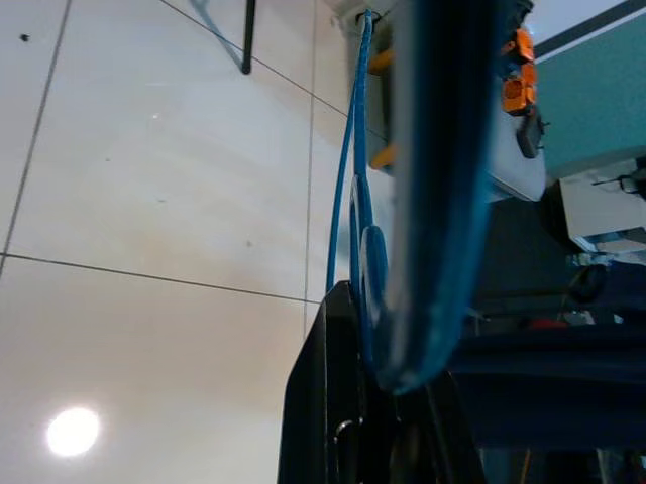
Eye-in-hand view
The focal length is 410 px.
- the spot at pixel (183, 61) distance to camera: 32.0 inches
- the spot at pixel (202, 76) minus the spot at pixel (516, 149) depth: -6.5 inches
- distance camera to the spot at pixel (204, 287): 30.0 inches
